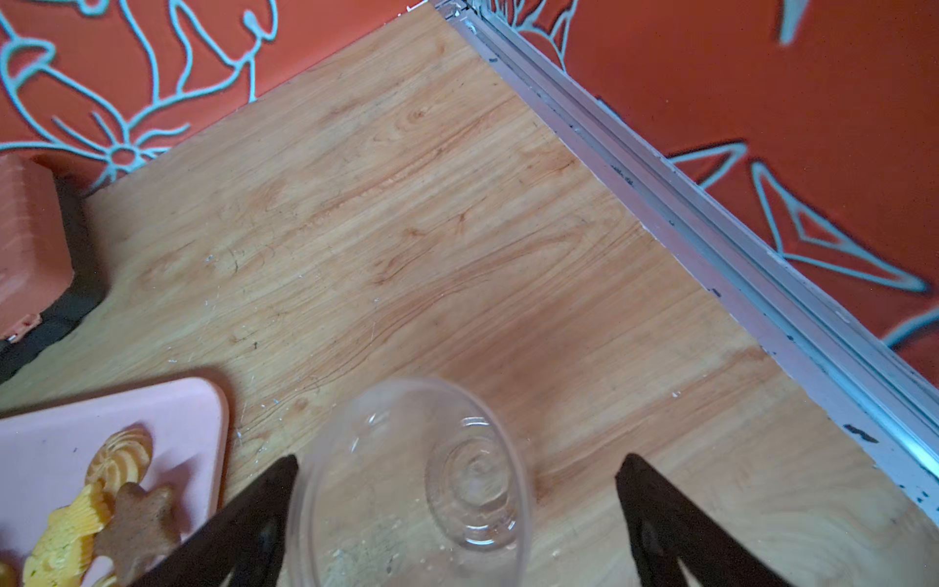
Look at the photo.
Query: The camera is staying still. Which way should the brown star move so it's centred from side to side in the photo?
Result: right
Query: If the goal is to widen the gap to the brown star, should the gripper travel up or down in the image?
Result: up
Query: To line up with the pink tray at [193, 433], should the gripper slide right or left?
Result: left
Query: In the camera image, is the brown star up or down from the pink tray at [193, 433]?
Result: down
